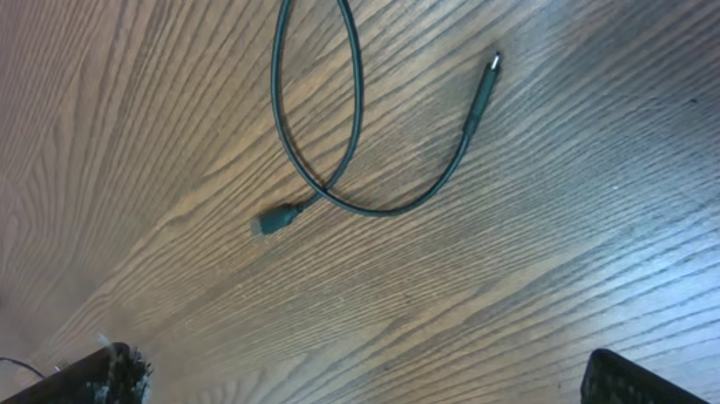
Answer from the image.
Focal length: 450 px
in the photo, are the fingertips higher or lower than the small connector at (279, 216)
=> lower
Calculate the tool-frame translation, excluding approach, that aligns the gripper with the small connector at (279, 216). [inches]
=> left by 2.5 / down by 2.5
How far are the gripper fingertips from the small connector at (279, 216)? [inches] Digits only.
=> 9.0
